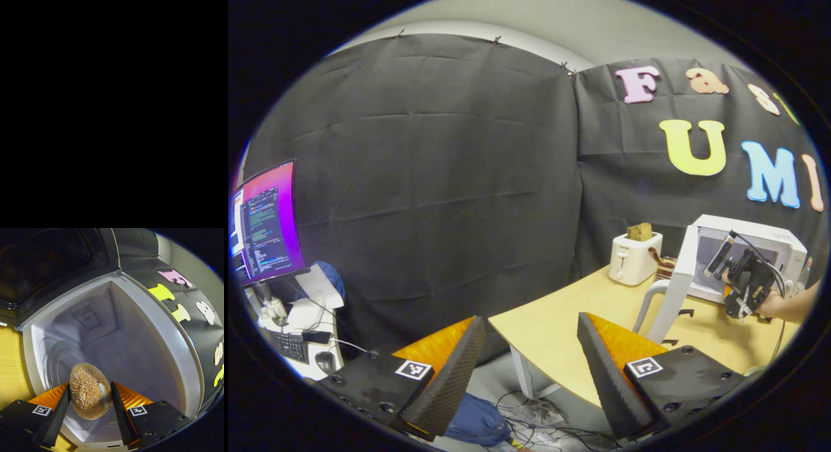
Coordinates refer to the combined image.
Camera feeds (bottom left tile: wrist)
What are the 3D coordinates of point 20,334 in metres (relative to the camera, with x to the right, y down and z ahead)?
(-0.184, -0.014, 0.140)

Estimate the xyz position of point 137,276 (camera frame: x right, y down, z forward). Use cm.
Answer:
(23.3, -55.0, 61.6)

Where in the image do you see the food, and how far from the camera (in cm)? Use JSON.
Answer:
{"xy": [89, 390], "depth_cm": 10.3}

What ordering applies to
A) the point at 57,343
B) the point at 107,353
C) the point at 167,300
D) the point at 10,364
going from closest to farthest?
the point at 10,364 → the point at 57,343 → the point at 107,353 → the point at 167,300

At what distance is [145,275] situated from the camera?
623 mm

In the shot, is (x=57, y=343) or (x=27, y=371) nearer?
(x=27, y=371)

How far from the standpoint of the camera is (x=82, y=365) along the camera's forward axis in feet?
0.432

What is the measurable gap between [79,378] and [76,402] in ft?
0.121

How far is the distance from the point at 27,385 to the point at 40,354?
0.070m

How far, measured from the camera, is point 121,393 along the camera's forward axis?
0.105 m

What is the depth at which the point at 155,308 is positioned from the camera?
117 mm

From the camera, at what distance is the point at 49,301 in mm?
129

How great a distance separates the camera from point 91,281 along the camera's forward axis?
0.144m

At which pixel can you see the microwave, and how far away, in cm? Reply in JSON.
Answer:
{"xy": [166, 330], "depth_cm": 10.7}

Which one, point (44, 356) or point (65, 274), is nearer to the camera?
point (65, 274)

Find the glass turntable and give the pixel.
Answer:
[58,360]

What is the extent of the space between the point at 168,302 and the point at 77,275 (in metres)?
0.666

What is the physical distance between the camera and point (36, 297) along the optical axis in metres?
0.110

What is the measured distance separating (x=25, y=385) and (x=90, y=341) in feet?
0.875

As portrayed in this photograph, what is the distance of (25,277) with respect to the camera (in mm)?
72
